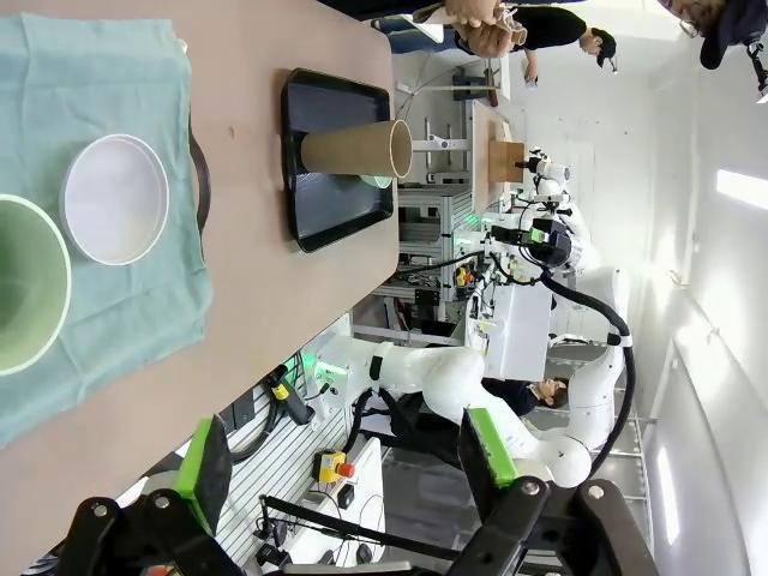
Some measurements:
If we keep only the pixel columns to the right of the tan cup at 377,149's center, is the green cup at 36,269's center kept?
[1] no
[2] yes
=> [1]
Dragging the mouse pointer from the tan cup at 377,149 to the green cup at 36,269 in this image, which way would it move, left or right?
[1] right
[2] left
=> [2]
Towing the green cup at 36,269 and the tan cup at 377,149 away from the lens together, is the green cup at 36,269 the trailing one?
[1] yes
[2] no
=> [1]
